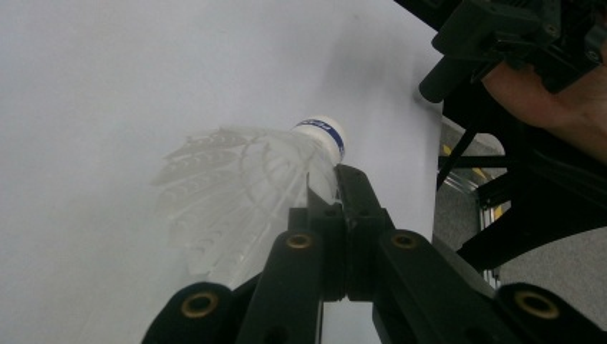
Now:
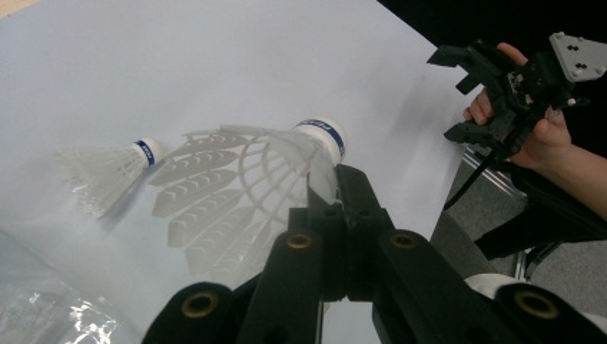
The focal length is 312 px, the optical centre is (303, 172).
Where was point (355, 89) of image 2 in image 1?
[240, 23]
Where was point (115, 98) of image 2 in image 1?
out of view
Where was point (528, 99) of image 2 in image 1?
out of view
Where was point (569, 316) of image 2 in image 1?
on the gripper
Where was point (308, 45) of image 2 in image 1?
out of view
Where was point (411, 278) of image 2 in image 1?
on the gripper
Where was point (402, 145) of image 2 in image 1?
[342, 114]
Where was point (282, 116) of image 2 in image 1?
[50, 61]
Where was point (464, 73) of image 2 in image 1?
[411, 17]
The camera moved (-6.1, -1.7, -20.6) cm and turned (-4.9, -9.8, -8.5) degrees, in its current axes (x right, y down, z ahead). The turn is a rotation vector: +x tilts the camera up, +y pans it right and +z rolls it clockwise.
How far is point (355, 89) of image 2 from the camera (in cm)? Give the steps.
Same point in image 1: (240, 23)
Lens distortion: small
With the camera's turn undone = (240, 23) rotated by (4.9, 9.8, 8.5) degrees = (318, -13)
Shift in y = -13 - 89 = -102 px
Pixels from centre = -13 - 172 = -185 px
Depth = (focal length · move down - pixels from centre · move ahead) / shift = (312 · (-1.7) - (-185) · (-20.6)) / (-102) = (-530.4 - 3811) / (-102) = -4341.4 / (-102) = 42.6 cm
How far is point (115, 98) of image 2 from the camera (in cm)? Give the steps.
Same point in image 1: out of view, so can't triangulate
Estimated depth ≈ 30.9 cm
